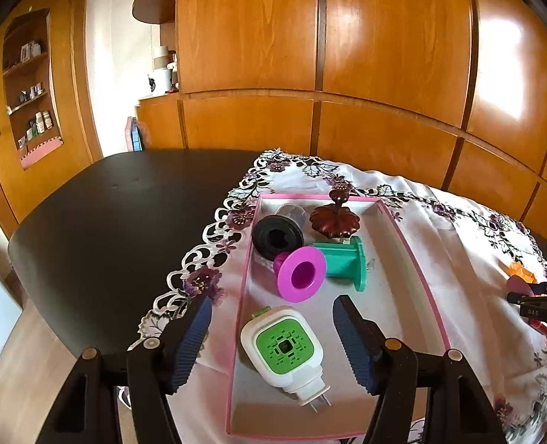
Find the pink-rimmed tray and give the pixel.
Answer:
(414, 253)

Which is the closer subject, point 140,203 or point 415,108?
point 140,203

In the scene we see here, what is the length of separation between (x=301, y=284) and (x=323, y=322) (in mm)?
43

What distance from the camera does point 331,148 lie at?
0.545m

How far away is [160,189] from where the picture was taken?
427 mm

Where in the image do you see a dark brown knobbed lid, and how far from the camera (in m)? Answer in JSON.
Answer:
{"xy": [334, 219], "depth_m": 0.273}

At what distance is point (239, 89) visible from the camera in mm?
514

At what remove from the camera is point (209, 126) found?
59.2 centimetres

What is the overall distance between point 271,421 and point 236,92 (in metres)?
0.637

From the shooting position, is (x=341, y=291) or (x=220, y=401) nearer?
(x=220, y=401)

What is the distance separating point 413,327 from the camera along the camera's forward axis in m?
0.186

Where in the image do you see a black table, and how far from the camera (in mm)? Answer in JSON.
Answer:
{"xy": [117, 215], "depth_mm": 357}

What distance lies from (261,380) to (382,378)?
135 mm

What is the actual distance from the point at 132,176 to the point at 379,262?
571mm

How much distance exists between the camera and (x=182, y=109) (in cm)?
58.0

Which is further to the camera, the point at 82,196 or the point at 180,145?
the point at 180,145

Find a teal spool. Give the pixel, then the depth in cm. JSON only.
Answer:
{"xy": [343, 262], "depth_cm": 22.8}

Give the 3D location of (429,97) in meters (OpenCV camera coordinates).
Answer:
(0.365, -0.302, 0.386)

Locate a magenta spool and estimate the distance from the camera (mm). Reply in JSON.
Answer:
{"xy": [300, 274], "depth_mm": 220}

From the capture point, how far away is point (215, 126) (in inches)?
23.14

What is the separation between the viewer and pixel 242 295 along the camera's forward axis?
19.8 centimetres

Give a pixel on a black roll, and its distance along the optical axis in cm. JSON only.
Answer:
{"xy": [277, 238], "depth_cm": 25.4}

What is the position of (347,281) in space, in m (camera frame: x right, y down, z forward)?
(0.082, 0.066, 0.239)
